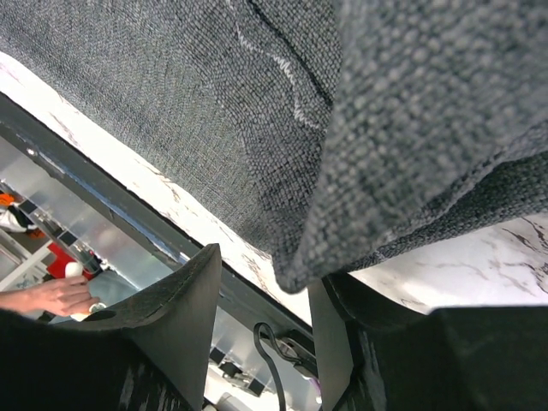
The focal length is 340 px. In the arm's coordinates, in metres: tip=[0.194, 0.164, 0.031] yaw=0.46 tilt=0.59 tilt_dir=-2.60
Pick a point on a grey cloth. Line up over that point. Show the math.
Grey cloth: pixel (354, 133)
Going straight down, the gripper lands at: (288, 218)
Offset right in the image ≈ 0.031 m
Offset up in the image ≈ 0.083 m
Image right, in the arm's axes = (cos(yaw), sin(yaw)) = (cos(0.46), sin(0.46)) = (0.896, 0.444)
Image up, in the arm's axes = (-sin(yaw), cos(yaw)) = (-0.444, 0.896)
Move = offset right * image right + offset up * image up = 0.031 * (0.896, 0.444) + 0.083 * (-0.444, 0.896) = (-0.009, 0.088) m
New position = tip + move = (0.194, 0.164) + (-0.009, 0.088) = (0.185, 0.252) m
Distance to move = sqrt((-0.009)^2 + 0.088^2) = 0.088 m
Lined up to begin with (within 0.02 m)? 0.088 >= 0.02, so no
